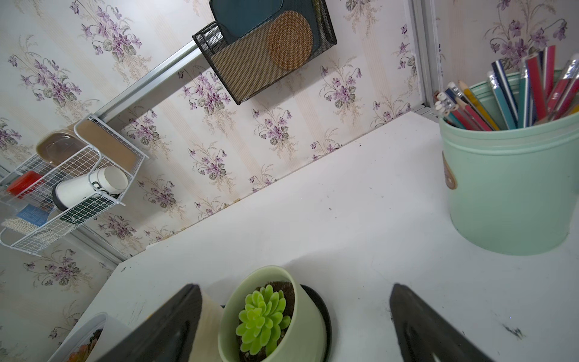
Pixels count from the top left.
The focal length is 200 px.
How far above or below the gripper's pointing line does the dark saucer near x=324, y=313 sit in the in-hand camera? Report lengths in centimeters. Number only. Use signs: + is down.
+17.8
Which side would I find the dark saucer near x=324, y=313 on relative to my fingers, left or right?
right
What's the approach-axis offset to the dark saucer near x=324, y=313 from the fingertips? Report lengths in centimeters. Number only.
10.4
